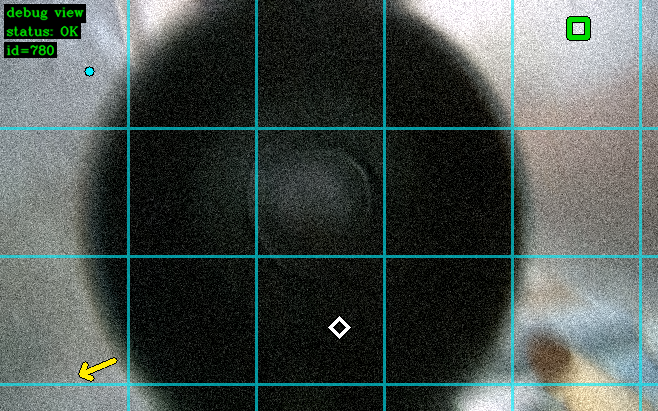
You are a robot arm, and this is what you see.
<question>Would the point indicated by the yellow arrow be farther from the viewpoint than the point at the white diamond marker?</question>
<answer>Yep.</answer>
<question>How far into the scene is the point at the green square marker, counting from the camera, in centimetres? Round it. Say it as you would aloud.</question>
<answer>Fourteen centimetres.</answer>
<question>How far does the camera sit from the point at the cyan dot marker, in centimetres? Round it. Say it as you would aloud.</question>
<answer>Fourteen centimetres.</answer>
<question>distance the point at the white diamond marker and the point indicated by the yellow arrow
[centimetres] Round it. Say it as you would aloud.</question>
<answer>Seventeen centimetres.</answer>
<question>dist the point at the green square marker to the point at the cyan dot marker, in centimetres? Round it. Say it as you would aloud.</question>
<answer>Twenty-nine centimetres.</answer>
